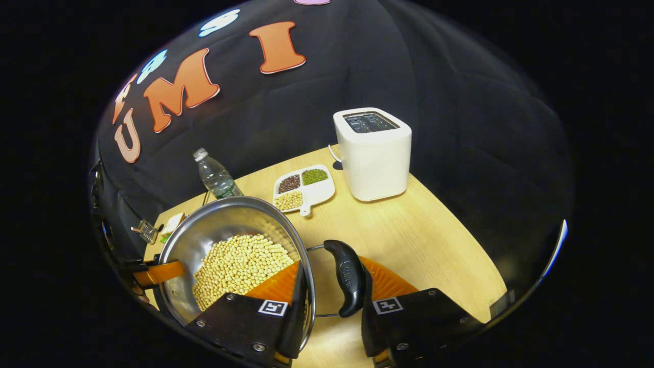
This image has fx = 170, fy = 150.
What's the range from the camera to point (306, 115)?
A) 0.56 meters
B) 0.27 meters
A
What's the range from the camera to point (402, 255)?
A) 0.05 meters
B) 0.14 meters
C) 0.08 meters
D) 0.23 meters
D
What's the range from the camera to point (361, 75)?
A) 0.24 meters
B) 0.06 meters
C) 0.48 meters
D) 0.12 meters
C
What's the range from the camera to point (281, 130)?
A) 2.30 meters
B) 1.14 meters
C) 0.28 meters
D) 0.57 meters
D
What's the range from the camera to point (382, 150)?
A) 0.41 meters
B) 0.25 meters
B
